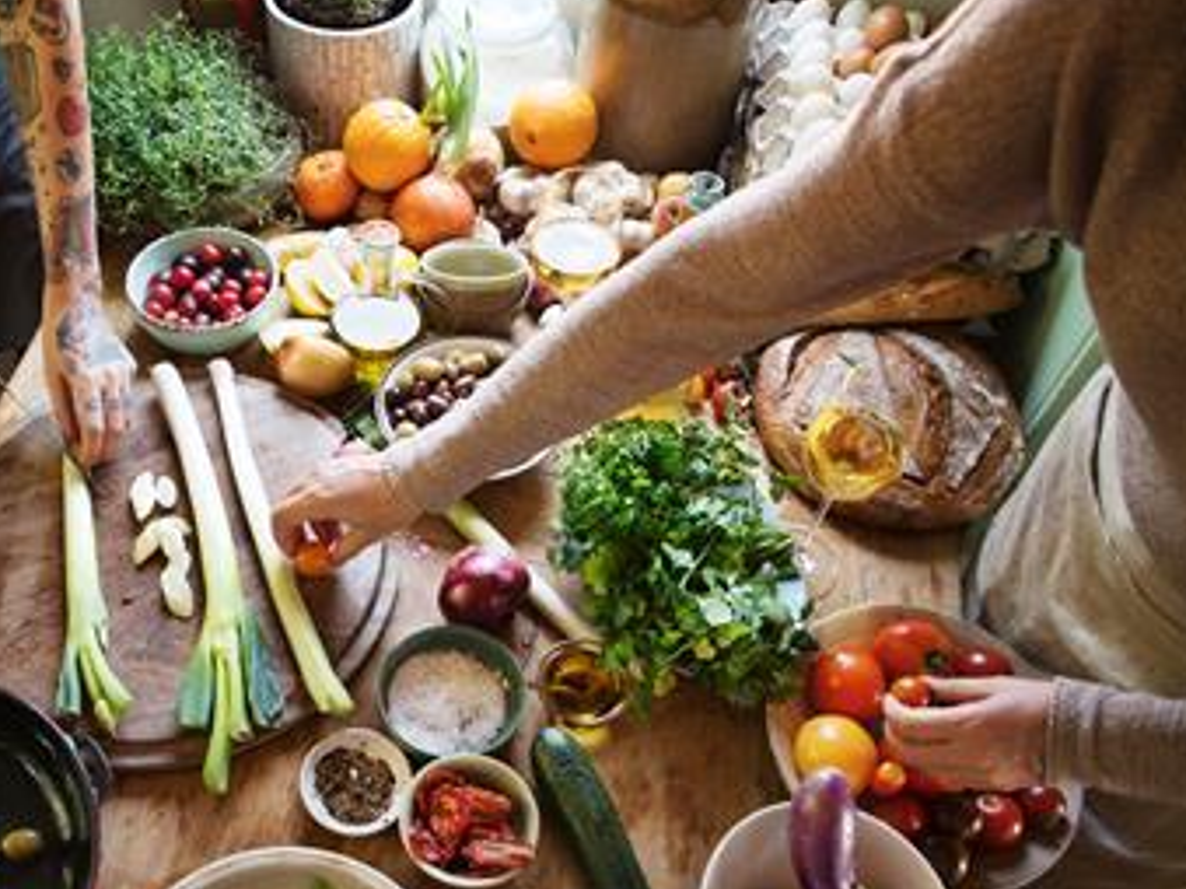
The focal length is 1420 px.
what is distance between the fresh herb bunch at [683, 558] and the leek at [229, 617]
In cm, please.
roughly 38.5 cm
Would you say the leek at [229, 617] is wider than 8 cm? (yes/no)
No
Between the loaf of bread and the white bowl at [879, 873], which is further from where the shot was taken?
The loaf of bread is the farther one.
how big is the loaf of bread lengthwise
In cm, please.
It measures roughly 26.2 cm.
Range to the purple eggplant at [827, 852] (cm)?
The purple eggplant at [827, 852] sits about 98.7 cm away.
